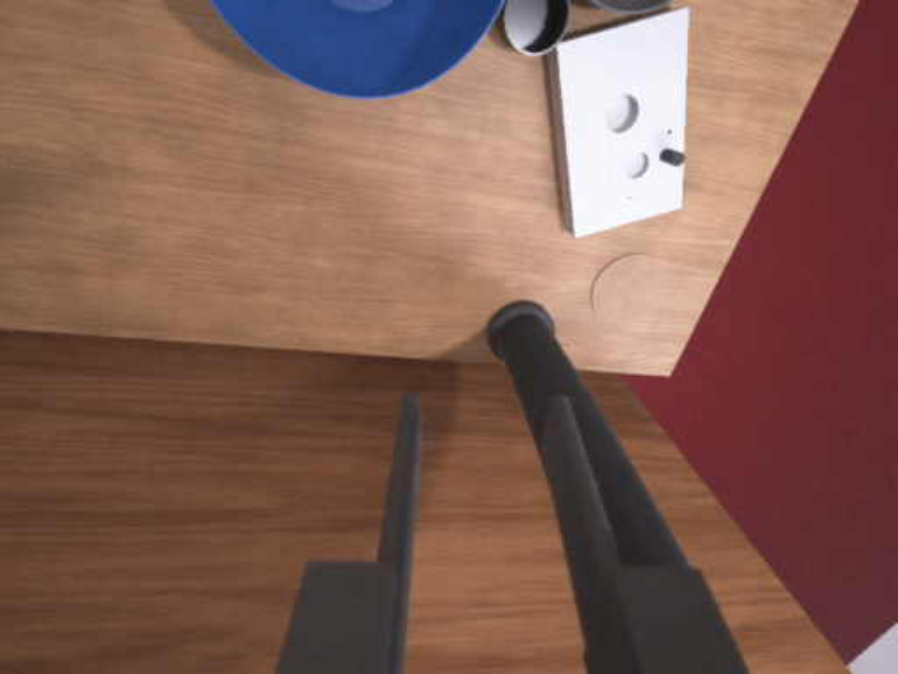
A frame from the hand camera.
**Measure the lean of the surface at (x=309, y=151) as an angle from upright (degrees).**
90

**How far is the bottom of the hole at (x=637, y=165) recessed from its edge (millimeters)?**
11

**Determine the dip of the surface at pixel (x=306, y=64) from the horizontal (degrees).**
71

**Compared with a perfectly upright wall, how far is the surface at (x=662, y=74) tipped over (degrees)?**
90

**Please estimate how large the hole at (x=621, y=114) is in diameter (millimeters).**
37

